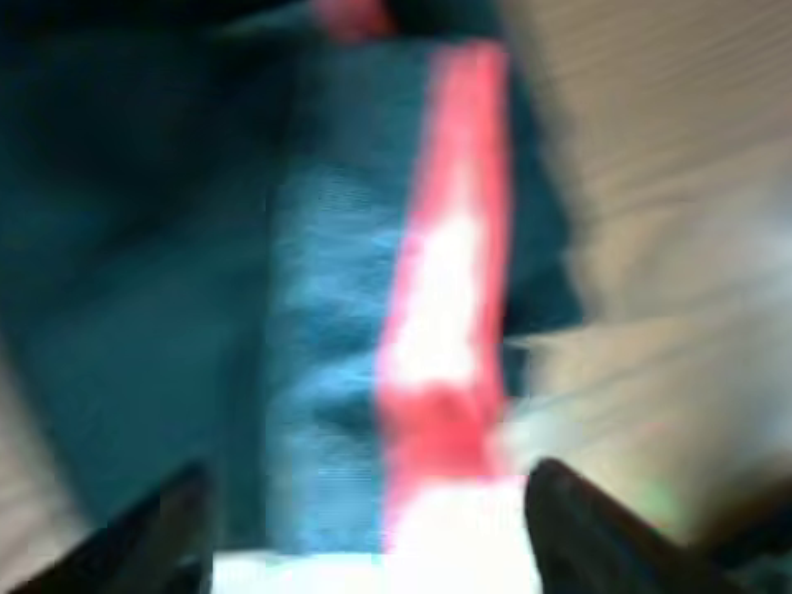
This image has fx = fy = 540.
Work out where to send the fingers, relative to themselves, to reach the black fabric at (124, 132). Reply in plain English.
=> You'd move 8.3 centimetres to the left, 4.3 centimetres up and 11.2 centimetres forward.
